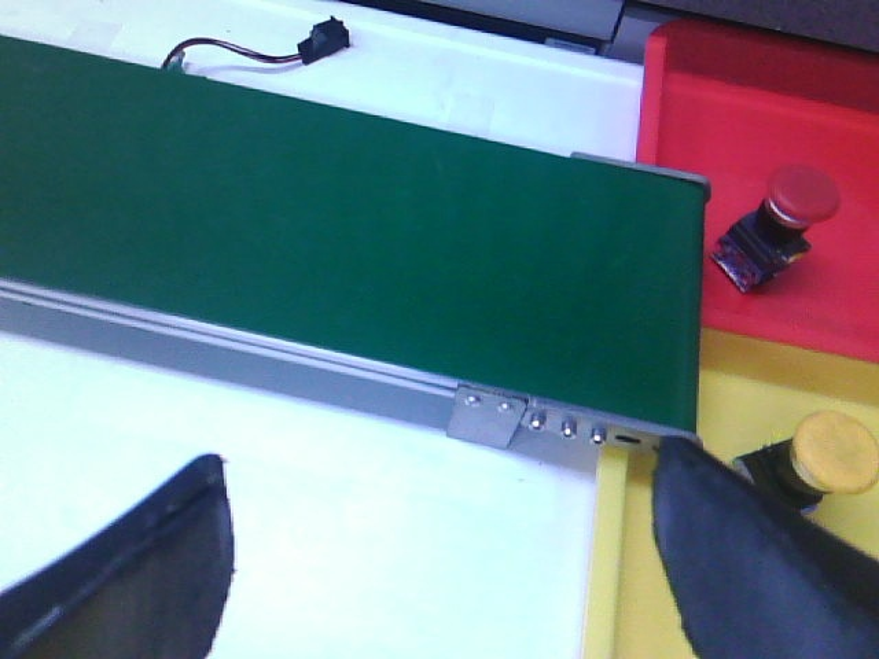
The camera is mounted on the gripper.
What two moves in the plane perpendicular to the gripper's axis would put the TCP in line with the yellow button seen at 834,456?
right by 0.172 m, down by 0.091 m
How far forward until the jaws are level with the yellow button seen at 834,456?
0.154 m
